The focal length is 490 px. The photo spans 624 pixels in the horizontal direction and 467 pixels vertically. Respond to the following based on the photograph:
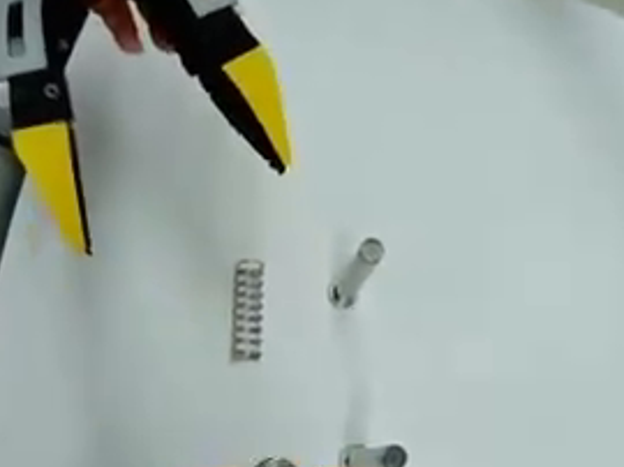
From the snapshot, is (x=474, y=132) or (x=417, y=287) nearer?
(x=417, y=287)

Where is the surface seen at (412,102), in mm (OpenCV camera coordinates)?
(76, -98, 354)

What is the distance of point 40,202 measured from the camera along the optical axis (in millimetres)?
263

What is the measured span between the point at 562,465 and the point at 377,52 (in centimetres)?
32.7

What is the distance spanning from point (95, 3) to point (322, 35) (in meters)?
0.207

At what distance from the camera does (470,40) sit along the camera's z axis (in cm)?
41.0

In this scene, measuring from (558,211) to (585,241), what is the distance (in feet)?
0.103

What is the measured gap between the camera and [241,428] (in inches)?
8.92

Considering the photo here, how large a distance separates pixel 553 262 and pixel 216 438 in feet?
0.808

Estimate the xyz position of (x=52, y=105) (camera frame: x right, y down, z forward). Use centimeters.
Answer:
(-8.9, -4.6, 14.9)

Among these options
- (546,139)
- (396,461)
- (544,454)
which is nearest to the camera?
(396,461)

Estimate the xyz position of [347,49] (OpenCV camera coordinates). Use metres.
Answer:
(0.030, -0.145, 0.369)

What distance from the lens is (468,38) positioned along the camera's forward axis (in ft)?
1.347

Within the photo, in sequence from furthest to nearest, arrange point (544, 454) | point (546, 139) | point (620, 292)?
point (546, 139) → point (620, 292) → point (544, 454)

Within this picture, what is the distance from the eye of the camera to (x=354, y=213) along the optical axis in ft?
0.975

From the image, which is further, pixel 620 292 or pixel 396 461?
pixel 620 292

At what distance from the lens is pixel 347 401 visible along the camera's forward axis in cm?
24.3

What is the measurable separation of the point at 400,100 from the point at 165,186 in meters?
0.183

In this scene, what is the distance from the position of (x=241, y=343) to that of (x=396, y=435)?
95 millimetres

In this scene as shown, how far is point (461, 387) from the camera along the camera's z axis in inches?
10.16

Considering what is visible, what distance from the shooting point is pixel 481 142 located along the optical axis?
34.9 centimetres

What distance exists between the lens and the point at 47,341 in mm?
227
